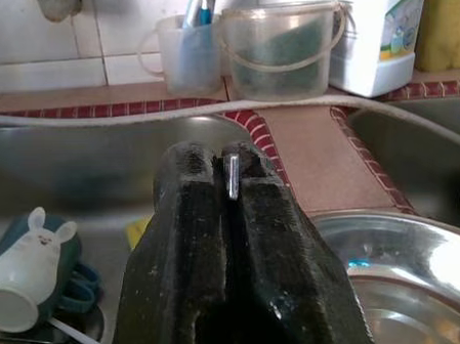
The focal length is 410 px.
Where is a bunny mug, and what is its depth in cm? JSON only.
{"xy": [33, 275], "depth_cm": 37.2}
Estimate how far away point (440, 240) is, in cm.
20.6
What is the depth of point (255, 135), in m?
0.39
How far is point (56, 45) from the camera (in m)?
0.51
